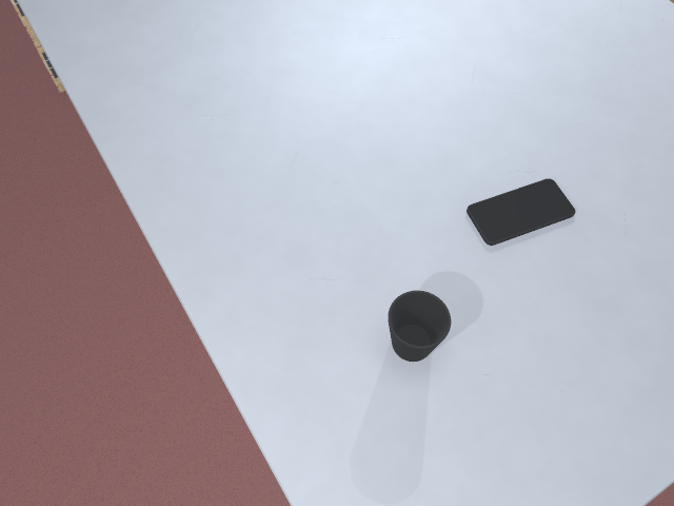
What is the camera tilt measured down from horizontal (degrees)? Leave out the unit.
60
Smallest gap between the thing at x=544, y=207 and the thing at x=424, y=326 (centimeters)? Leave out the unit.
16.2
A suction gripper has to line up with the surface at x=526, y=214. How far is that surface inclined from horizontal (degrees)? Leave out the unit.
0
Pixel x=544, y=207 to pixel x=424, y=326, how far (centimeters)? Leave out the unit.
27.3
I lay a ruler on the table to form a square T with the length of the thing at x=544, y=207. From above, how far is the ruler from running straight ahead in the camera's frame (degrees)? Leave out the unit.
22
